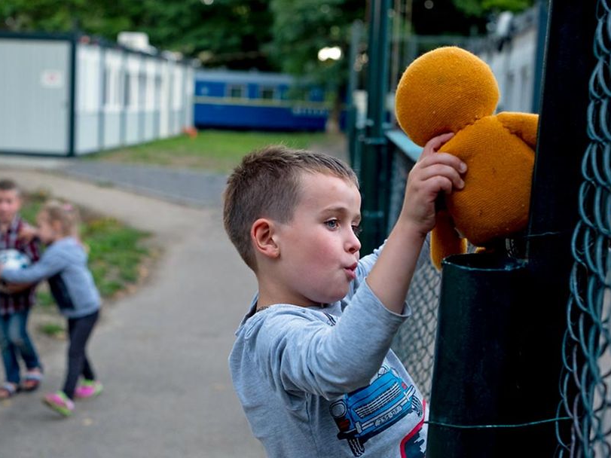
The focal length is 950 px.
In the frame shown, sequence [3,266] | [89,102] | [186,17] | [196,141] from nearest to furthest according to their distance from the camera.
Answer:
[3,266] → [89,102] → [196,141] → [186,17]

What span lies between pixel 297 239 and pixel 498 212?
454 millimetres

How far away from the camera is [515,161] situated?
1.45 m

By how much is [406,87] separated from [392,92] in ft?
57.2

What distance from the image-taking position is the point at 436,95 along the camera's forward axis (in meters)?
1.53

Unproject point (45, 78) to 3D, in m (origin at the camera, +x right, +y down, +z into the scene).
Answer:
(-5.98, -3.46, 21.78)

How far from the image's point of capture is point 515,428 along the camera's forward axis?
4.63 feet

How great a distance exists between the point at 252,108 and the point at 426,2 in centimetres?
904

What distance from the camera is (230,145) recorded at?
108 ft

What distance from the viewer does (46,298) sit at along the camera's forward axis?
8374 millimetres

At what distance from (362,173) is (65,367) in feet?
8.18

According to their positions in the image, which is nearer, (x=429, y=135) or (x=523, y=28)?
(x=429, y=135)

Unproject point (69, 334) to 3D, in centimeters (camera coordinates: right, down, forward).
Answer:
(-146, 65, 588)

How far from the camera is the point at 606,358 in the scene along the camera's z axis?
707cm

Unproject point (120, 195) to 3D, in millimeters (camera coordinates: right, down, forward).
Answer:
(-3204, -580, 16383)

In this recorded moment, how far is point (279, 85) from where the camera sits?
4343cm

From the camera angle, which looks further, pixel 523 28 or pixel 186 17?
pixel 186 17

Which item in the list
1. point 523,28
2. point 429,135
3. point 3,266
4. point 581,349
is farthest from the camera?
point 523,28

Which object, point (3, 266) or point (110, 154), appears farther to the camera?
point (110, 154)

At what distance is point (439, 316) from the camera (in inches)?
57.8

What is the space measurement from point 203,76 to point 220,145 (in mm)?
10995

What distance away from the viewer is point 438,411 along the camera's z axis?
1463 millimetres

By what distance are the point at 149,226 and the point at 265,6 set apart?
3889 cm
